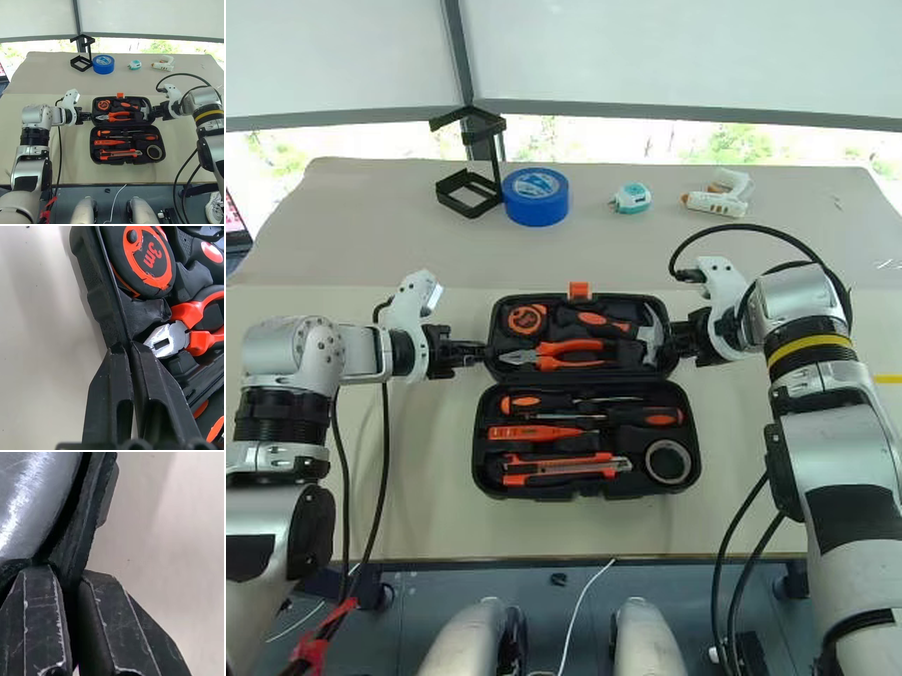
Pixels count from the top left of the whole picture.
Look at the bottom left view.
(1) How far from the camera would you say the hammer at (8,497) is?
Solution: Depth: 0.10 metres.
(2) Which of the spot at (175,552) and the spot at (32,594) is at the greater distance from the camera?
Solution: The spot at (175,552) is the farther one.
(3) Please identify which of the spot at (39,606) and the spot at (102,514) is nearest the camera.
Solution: Closer: the spot at (39,606)
